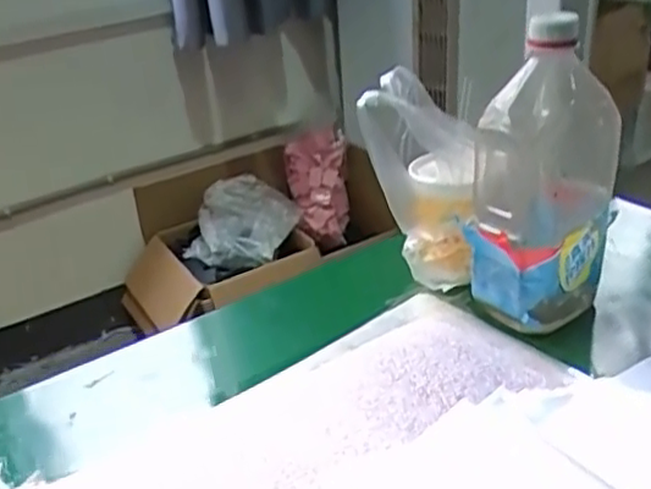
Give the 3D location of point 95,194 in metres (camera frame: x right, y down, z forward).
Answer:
(-0.602, -0.130, 1.881)

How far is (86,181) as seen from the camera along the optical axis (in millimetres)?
1842

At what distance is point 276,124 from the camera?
2.290 m

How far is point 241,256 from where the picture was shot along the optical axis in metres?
1.874

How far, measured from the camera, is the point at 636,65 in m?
2.251

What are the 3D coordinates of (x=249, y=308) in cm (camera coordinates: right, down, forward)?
(-6.3, 5.3, 59.9)

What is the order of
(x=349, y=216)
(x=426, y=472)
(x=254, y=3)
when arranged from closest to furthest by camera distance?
(x=426, y=472) → (x=254, y=3) → (x=349, y=216)

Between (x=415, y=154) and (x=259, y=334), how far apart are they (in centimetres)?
20.1

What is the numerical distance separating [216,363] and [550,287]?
0.259 metres

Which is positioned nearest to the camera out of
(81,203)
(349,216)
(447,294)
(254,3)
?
(447,294)

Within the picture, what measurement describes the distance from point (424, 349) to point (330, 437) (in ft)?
0.325

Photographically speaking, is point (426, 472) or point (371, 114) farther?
point (371, 114)

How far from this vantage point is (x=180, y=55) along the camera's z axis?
1.689m

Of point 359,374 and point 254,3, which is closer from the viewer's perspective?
point 359,374

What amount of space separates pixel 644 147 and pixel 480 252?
7.633 feet

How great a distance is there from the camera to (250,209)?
2.047 metres

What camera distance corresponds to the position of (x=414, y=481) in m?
0.404

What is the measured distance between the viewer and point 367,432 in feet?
1.478

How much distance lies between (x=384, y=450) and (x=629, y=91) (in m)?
2.184

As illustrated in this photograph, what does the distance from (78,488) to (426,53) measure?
4.645 ft

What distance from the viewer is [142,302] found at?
6.417 feet

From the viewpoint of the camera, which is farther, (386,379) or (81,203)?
(81,203)

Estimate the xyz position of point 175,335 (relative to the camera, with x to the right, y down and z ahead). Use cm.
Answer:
(-12.3, 7.5, 59.1)
